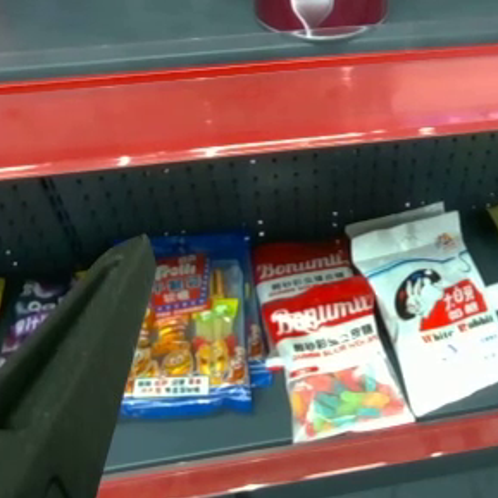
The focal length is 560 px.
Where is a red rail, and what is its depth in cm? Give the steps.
Pixel: (300, 111)
Endpoints: (330, 57), (337, 145)
Apparent size = sqrt((337 - 330)^2 + (145 - 57)^2) = 88 px
Physical size ≈ 3.9 cm
Depth = focal length * physical size / apparent size = 560 * 3.9 / 88 = 24.8 cm
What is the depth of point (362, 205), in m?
0.733
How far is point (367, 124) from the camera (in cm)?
26.4
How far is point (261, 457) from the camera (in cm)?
56.5
